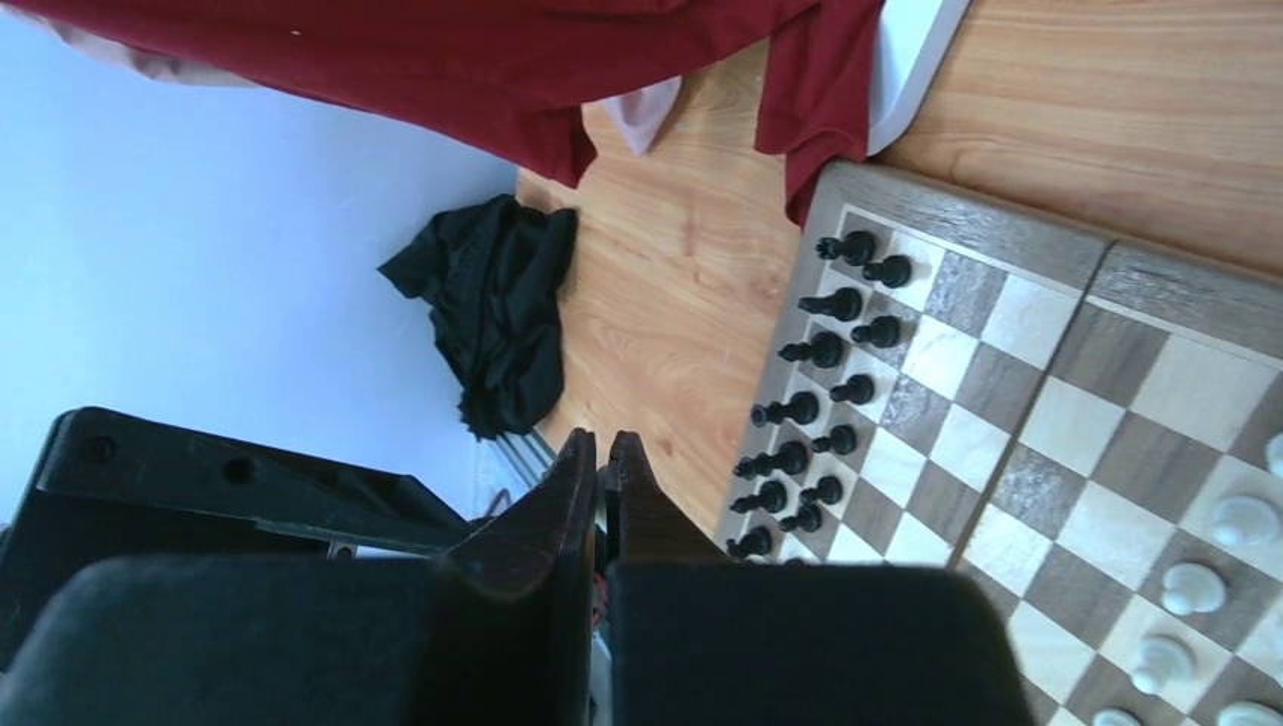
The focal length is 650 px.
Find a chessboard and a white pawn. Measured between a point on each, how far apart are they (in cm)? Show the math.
Chessboard: pixel (1017, 445), depth ≈ 26.8 cm
White pawn: pixel (1191, 583), depth ≈ 21.9 cm
Difference in the image plane ≈ 5.0 cm
Depth difference = 26.8 - 21.9 = 4.9 cm
Distance = √(difference in the image plane² + depth difference²) = √(5.0² + 4.9²) = 7.0 cm
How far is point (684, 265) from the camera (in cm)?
49.2
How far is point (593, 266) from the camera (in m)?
0.61
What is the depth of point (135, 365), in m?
0.65
